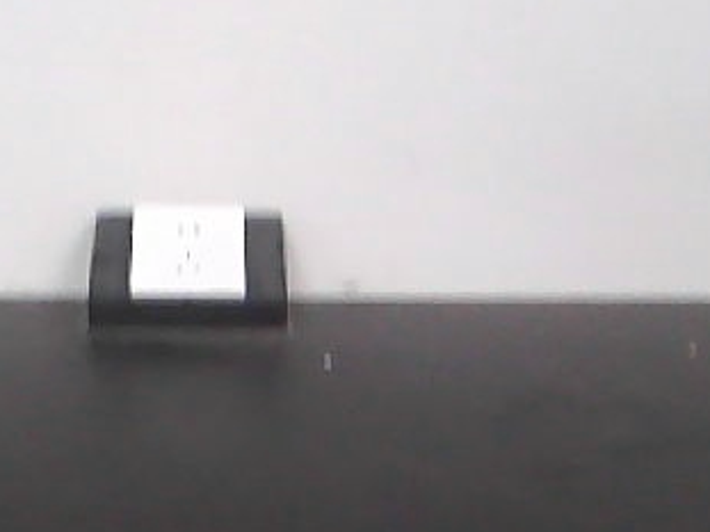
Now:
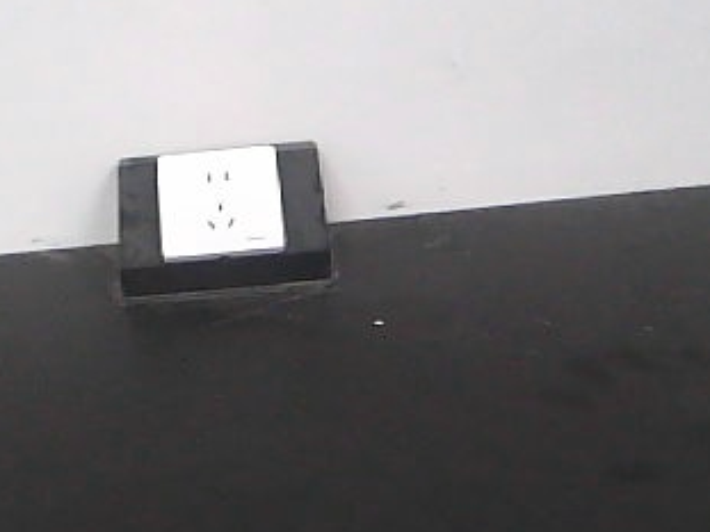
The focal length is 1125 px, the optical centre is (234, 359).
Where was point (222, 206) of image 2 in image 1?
[190, 255]
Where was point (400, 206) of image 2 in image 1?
[357, 282]
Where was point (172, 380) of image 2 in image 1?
[127, 386]
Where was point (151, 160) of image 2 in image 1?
[127, 216]
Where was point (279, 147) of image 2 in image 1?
[247, 214]
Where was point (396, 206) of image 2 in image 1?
[353, 282]
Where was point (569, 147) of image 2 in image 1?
[518, 246]
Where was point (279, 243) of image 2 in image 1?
[240, 291]
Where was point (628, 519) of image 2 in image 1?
[554, 506]
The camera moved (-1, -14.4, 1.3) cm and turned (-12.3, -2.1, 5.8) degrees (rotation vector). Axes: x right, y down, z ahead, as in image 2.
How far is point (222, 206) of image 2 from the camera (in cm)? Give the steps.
Same point in image 1: (190, 255)
Lens distortion: small
Without the rotation = (190, 255) rotated by (12.3, 2.1, -5.8) degrees = (207, 6)
Shift in y = 6 - 206 = -200 px
Pixels from centre = 6 - 359 = -353 px
Depth = (focal length * move down - pixels from centre * move ahead) / shift = (1125 * (-14.4) - (-353) * 1.3) / (-200) = (-16200 - (-458.9)) / (-200) = -15741.1 / (-200) = 78.7 cm
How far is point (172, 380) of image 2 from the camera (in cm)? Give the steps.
Same point in image 1: (127, 386)
Lens distortion: small
Without the rotation = (127, 386) rotated by (12.3, 2.1, -5.8) degrees = (158, 151)
Shift in y = 151 - 380 = -229 px
Pixels from centre = 151 - 359 = -208 px
Depth = (focal length * move down - pixels from centre * move ahead) / shift = (1125 * (-14.4) - (-208) * 1.3) / (-229) = (-16200 - (-270.4)) / (-229) = -15929.6 / (-229) = 69.6 cm
